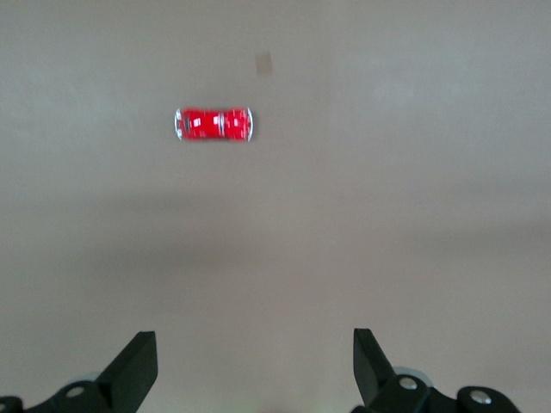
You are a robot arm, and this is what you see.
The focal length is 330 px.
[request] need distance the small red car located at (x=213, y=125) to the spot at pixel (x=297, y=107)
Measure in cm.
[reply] ~12.8 centimetres
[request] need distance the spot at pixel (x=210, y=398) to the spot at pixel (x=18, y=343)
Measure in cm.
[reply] ~35.8 centimetres
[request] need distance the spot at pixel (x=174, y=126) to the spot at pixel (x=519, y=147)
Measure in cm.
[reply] ~53.3 centimetres
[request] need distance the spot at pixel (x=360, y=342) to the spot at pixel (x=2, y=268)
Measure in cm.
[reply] ~66.3 centimetres
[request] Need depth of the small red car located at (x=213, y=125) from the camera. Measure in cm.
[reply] Close to 48.9 centimetres.
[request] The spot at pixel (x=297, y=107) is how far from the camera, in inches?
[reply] I'd estimate 19.8 inches.
